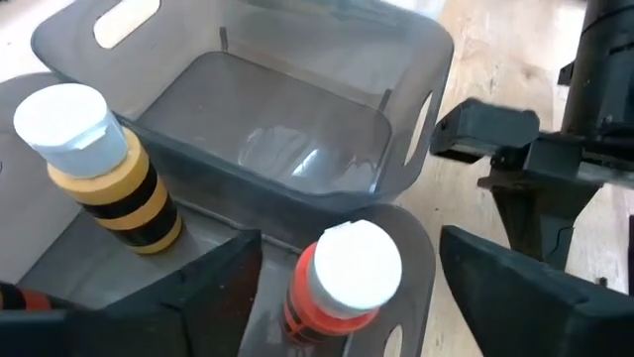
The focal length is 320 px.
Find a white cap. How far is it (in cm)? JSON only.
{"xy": [343, 281], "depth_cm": 8.9}
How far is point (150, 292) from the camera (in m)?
0.065
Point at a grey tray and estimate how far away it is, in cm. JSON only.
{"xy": [287, 129], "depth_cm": 24.4}
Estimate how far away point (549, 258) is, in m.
0.149
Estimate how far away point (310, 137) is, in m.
0.243
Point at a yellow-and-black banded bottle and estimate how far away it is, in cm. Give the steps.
Location: (99, 171)
Endpoints: (71, 194), (137, 138)
Apparent size = sqrt((137 - 71)**2 + (194 - 138)**2) = 87 px
Real size ~ 3.2 cm
Depth = focal length * real size / apparent size = 320 * 3.2 / 87 = 11.8 cm
